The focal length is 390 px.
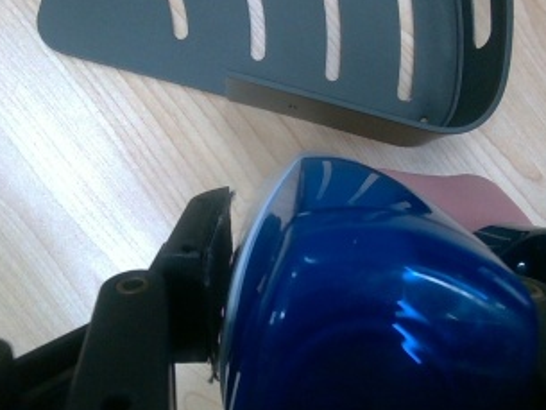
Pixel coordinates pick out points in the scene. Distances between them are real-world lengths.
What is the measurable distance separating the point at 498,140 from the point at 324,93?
0.101 metres

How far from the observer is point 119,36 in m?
0.196

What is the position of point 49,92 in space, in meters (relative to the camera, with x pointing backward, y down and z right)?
(-0.194, -0.058, -0.114)

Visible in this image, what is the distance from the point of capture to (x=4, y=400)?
5.5cm

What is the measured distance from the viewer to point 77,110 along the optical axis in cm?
19.6

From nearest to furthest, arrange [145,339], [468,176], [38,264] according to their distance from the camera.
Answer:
[145,339] → [38,264] → [468,176]

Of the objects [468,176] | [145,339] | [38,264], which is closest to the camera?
[145,339]

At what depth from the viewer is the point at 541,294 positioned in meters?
0.075

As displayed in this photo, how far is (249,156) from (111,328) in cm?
15.0

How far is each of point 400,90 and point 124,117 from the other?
0.483 ft

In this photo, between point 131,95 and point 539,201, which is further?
point 539,201

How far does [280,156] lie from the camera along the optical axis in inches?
8.12

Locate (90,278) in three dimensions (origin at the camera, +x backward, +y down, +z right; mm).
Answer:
(-198, 38, -94)

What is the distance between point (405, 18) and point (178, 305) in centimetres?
20.2

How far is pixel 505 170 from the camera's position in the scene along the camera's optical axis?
8.61 inches

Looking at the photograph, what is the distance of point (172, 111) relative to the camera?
0.200 m

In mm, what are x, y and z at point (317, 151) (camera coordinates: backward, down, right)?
(-208, -29, 24)

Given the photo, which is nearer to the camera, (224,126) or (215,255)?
(215,255)

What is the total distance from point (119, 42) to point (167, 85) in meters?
0.032

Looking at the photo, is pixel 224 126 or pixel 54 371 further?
pixel 224 126

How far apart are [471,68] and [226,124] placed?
13.0cm

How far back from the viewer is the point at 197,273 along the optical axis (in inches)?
3.09

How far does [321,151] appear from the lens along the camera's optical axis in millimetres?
208
